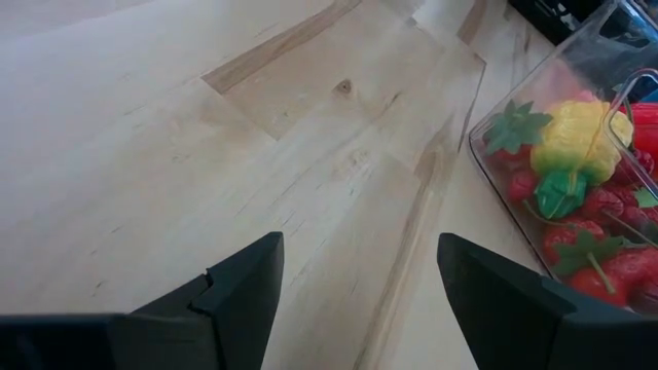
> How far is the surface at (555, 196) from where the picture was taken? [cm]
19.5
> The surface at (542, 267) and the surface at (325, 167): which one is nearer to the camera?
surface at (325, 167)
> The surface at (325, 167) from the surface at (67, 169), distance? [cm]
9.7
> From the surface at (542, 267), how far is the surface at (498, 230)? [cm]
3.8
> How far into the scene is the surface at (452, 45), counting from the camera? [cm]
31.4
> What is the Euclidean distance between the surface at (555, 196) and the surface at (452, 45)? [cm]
18.5
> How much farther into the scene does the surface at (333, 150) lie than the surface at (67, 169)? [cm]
6.2
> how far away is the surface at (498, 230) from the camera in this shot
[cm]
20.1
